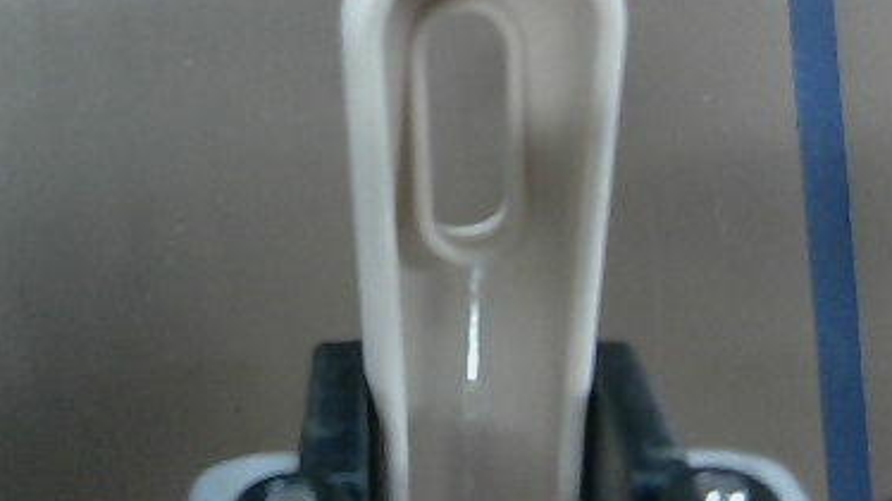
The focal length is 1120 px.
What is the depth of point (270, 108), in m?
0.23
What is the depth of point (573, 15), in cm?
13.5
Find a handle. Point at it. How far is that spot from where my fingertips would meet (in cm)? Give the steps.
Where the fingertips would meet: at (478, 394), depth ≈ 15.9 cm
Handle: at (482, 5), depth ≈ 14.0 cm
Forward = object depth - fingertip depth = 14.0 - 15.9 = -1.9 cm
Right of the fingertips ≈ -0.1 cm
Down from the fingertips ≈ -5.3 cm
Straight-line distance = √(forward² + right² + down²) = √((-1.9)² + (-0.1)² + (-5.3)²) = 5.6 cm
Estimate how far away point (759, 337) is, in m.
0.24
